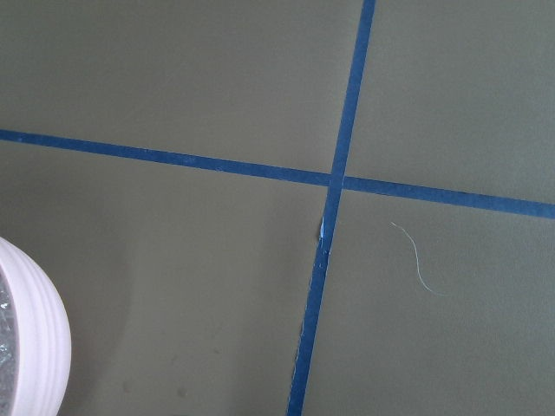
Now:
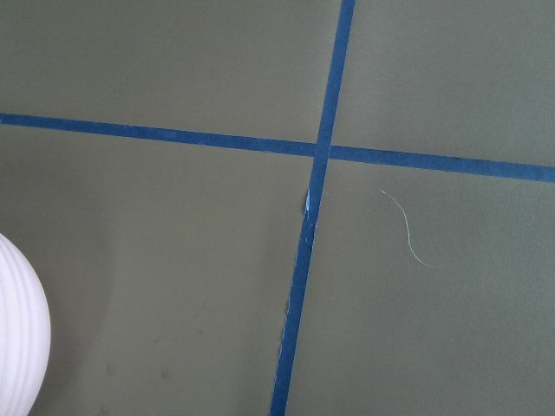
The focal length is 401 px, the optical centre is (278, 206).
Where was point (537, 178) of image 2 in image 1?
[538, 213]
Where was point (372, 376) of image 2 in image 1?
[382, 398]
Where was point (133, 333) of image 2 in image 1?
[151, 352]
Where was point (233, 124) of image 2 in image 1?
[251, 152]
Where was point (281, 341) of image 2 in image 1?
[295, 362]
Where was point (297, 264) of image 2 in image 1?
[311, 289]
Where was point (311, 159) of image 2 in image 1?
[326, 188]
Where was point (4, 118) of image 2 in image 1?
[25, 137]
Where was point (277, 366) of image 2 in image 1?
[291, 387]
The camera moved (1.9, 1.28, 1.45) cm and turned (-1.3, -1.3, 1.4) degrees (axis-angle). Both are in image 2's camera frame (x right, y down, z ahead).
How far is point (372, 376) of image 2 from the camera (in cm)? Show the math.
In image 1: (382, 398)
Lens distortion: small
Corrected for the turn = (382, 398) rotated by (1.3, 1.3, -1.4) degrees = (395, 385)
Disparity in x = 395 - 372 = 23 px
Pixels from centre = 395 - 278 = 117 px
Depth = (focal length × move right - pixels from centre × move ahead) / disparity = (401 × 1.9 - 117 × 1.45) / 23 = (761.9 - 169.65) / 23 = 592.25 / 23 = 25.8 cm
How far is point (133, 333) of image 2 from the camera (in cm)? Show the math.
In image 1: (151, 352)
Lens distortion: small
Corrected for the turn = (151, 352) rotated by (1.3, 1.3, -1.4) degrees = (165, 344)
Disparity in x = 165 - 133 = 32 px
Pixels from centre = 165 - 278 = -113 px
Depth = (focal length × move right - pixels from centre × move ahead) / disparity = (401 × 1.9 - (-113) × 1.45) / 32 = (761.9 - (-163.85)) / 32 = 925.75 / 32 = 28.9 cm
